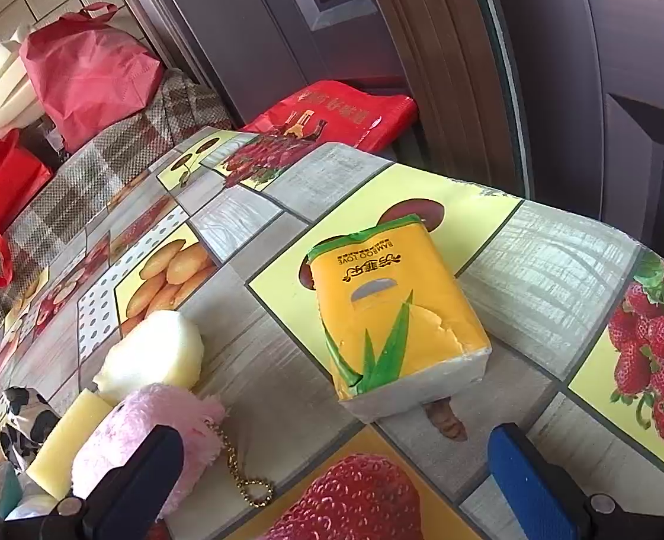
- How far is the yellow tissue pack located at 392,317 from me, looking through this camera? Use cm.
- 11.6 cm
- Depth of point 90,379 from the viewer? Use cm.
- 22.9 cm
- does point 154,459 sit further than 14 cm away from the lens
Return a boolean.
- false
